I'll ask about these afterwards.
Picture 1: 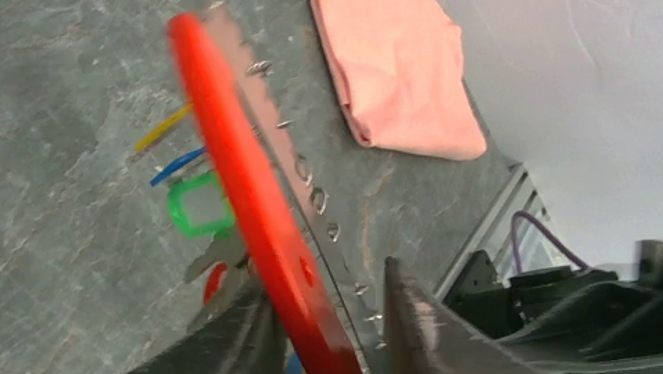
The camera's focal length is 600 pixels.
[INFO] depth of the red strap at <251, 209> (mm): 105
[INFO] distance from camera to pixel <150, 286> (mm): 352
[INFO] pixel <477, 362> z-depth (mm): 84
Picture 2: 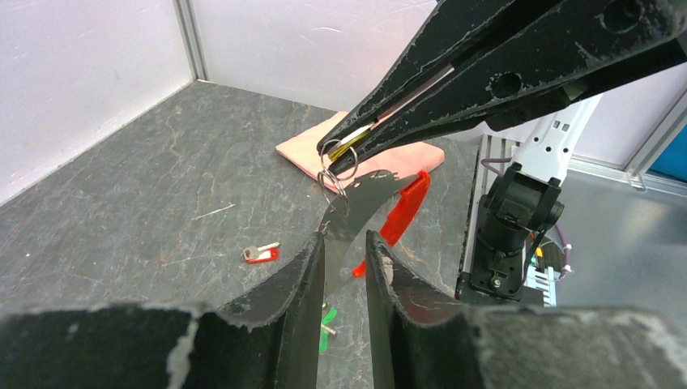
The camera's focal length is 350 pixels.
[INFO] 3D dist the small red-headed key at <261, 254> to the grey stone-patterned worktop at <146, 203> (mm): 227
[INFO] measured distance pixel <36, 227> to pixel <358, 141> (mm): 611
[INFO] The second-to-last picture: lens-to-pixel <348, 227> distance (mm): 499
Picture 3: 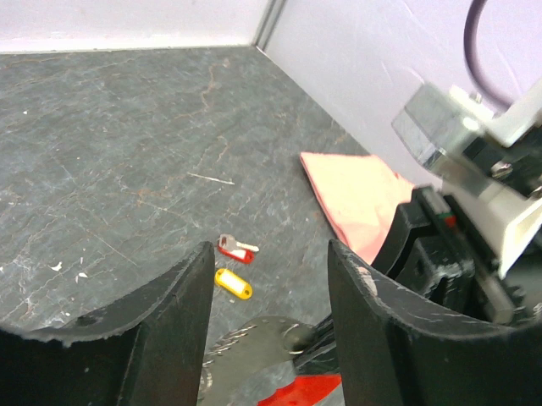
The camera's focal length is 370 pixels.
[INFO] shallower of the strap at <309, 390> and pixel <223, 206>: strap at <309, 390>
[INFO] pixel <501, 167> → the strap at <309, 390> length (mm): 187
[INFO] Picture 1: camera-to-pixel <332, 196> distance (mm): 497
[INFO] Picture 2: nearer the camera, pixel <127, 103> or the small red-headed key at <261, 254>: small red-headed key at <261, 254>
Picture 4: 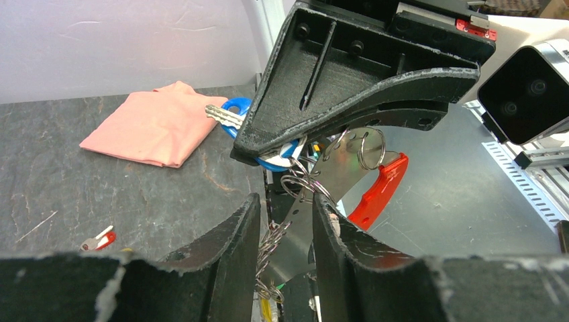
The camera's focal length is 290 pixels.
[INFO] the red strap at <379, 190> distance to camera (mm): 202
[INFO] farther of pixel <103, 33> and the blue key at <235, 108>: pixel <103, 33>
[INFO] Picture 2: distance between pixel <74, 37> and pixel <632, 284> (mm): 993
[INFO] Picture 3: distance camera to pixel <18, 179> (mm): 408
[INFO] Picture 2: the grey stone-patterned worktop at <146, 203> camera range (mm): 570
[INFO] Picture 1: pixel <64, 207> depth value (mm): 328
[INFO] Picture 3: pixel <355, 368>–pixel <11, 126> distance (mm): 505
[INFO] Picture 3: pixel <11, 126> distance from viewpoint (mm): 448
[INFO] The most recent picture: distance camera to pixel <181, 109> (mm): 661
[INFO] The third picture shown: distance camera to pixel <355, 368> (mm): 106
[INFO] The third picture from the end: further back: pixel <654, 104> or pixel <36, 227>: pixel <654, 104>
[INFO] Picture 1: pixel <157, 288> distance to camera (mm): 355
